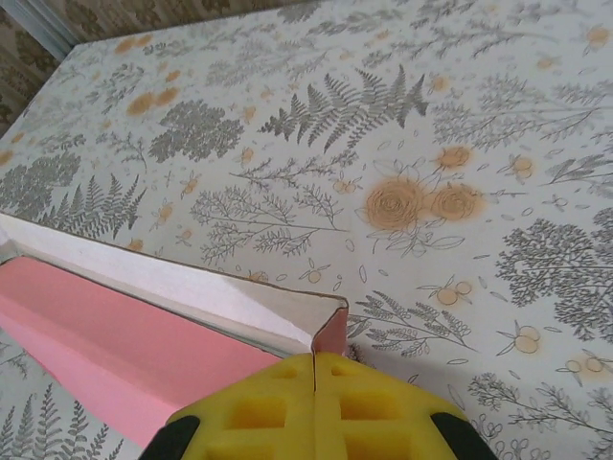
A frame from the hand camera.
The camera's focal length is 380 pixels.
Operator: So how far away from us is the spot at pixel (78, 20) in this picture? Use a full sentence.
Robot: The spot at pixel (78, 20) lies at roughly 0.652 m from the camera.
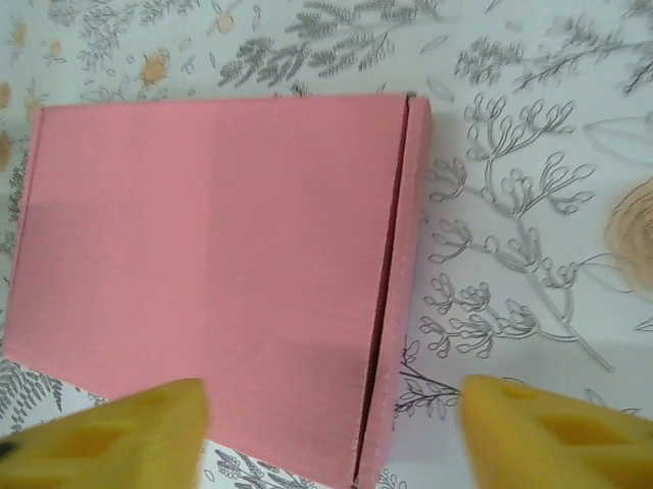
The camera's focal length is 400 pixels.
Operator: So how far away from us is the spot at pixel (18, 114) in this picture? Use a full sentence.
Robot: The spot at pixel (18, 114) lies at roughly 0.259 m from the camera.
